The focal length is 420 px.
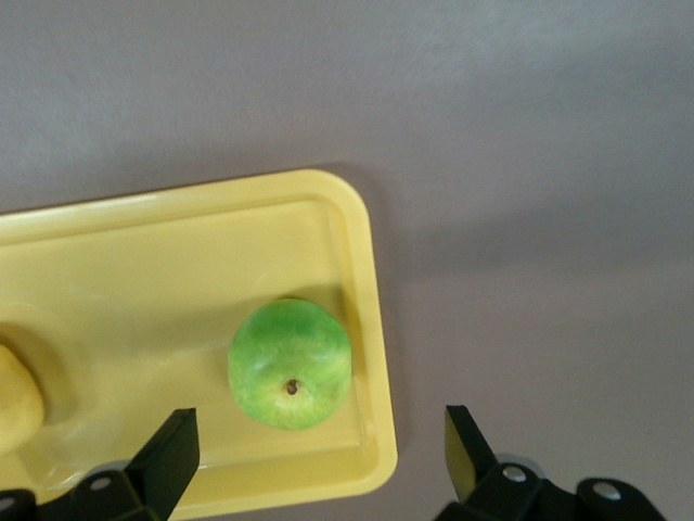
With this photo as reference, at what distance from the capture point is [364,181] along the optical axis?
278 mm

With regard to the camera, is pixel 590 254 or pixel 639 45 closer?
pixel 639 45

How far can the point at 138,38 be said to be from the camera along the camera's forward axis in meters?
0.242

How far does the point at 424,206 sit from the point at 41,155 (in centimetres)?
24.8

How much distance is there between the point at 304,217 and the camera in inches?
11.03

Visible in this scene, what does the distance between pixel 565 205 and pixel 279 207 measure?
0.647 ft

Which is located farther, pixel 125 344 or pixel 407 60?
pixel 125 344

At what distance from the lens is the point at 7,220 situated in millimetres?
246

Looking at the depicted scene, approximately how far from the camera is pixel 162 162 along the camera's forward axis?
0.268m

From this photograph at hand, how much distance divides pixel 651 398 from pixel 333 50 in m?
0.377

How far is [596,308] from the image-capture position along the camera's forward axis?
322 millimetres

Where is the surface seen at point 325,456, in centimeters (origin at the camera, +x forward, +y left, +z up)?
(35.6, 2.0, -16.5)

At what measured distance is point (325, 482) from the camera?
34.6cm

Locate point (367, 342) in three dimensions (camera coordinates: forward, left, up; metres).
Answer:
(0.288, -0.012, -0.055)

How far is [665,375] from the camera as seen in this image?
34.7 cm

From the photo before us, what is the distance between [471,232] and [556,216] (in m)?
0.061

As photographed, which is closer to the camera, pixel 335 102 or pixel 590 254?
pixel 335 102
